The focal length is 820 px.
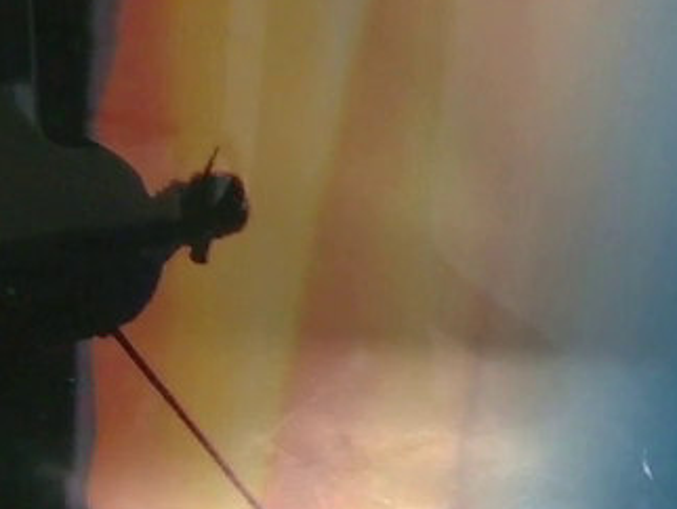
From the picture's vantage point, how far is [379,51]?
0.316 ft

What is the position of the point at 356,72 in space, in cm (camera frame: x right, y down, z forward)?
(0.2, -2.0, 9.6)

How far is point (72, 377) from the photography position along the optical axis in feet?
0.317

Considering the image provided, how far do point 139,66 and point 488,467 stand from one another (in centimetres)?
6.7

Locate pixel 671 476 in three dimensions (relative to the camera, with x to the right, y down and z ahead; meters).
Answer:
(0.052, 0.035, 0.121)

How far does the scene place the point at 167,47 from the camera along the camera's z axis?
0.299ft

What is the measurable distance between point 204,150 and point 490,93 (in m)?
0.034

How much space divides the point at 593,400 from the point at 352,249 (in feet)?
0.140

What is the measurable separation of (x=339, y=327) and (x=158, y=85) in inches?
1.36

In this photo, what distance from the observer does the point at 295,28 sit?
94mm

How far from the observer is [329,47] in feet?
0.311

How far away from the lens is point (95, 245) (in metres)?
0.095

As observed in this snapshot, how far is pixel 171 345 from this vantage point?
0.099 m

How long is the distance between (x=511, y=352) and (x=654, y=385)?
2.6 centimetres

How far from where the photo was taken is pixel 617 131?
0.106 meters

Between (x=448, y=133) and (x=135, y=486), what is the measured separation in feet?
0.186

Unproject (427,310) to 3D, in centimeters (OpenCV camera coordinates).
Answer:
(1.2, 0.7, 10.5)

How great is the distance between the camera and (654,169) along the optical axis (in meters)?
0.109
